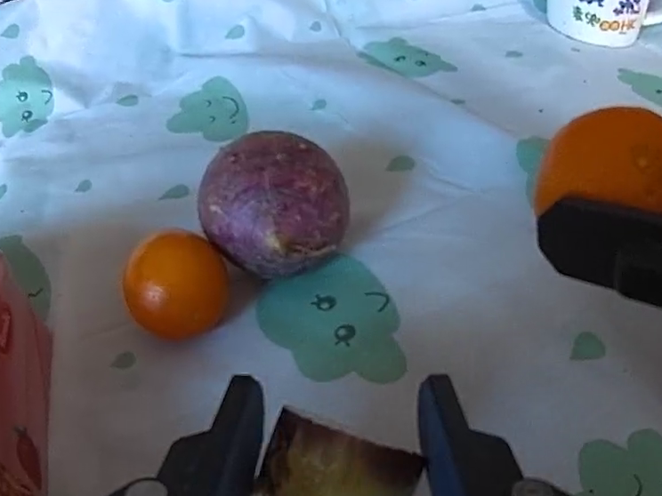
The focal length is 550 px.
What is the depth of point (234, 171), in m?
0.166
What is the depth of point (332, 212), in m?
0.172
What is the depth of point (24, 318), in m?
0.154
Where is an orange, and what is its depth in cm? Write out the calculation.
Pixel: (174, 277)
Opposite edges: (174, 229), (174, 340)
Size in pixels = 340 − 229 = 111 px
Actual size ≈ 3.4 cm
Distance = focal length × actual size ÷ size in pixels = 550 × 3.4 ÷ 111 = 16.8 cm
